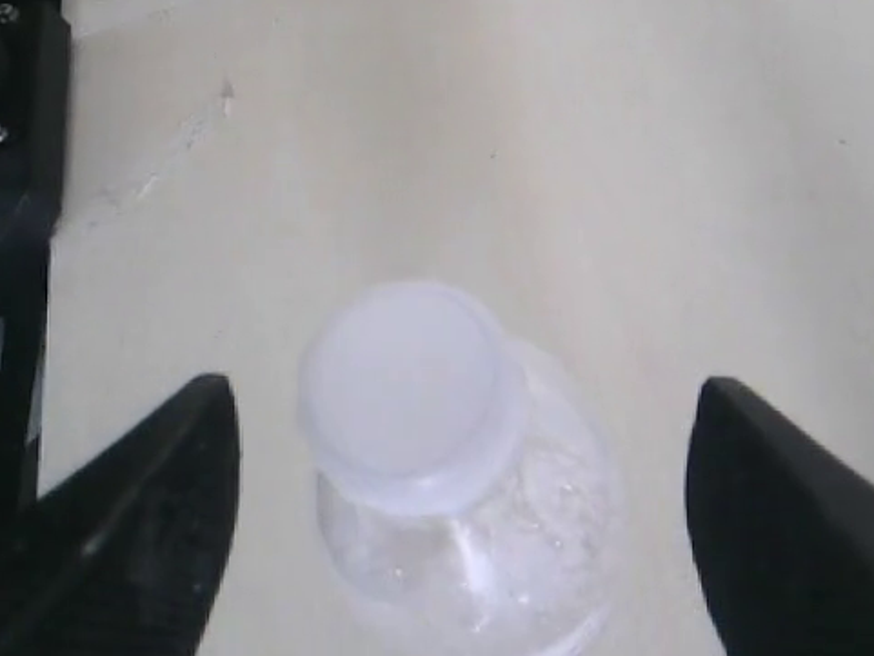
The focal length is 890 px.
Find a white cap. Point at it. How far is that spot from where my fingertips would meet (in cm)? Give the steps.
Where the fingertips would meet: at (469, 438), depth ~ 12.0 cm
White cap: at (413, 400), depth ~ 12.5 cm
Ahead = object depth - fingertip depth = 12.5 - 12.0 = 0.5 cm
Right of the fingertips ~ -0.8 cm
Down from the fingertips ~ -0.4 cm
Distance = sqrt(ahead**2 + right**2 + down**2) = sqrt(0.5**2 + (-0.8)**2 + (-0.4)**2) = 1.0 cm
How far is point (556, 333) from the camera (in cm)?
34.1
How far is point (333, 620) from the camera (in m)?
0.30
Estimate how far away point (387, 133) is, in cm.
40.1
